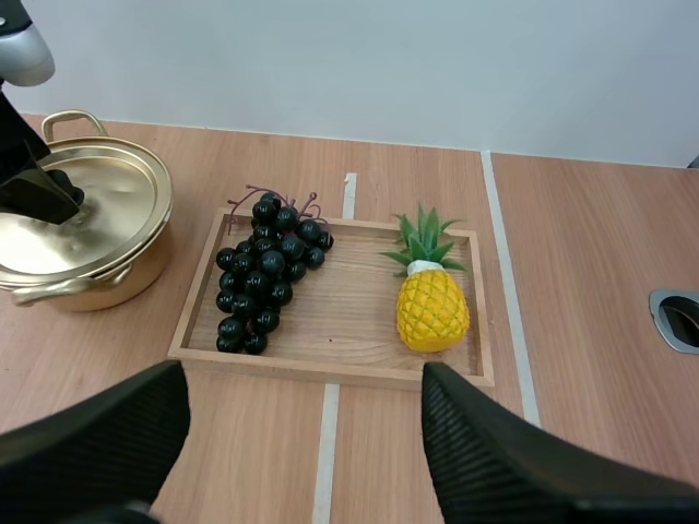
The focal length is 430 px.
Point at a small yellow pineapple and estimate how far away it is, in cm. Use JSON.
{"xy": [430, 308], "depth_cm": 32.7}
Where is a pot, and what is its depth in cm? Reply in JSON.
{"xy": [91, 262], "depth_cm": 32.5}
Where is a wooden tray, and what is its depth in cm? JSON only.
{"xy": [335, 337], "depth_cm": 37.0}
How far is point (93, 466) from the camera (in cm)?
7.6
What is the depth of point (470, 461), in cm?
8.0
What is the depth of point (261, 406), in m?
0.342
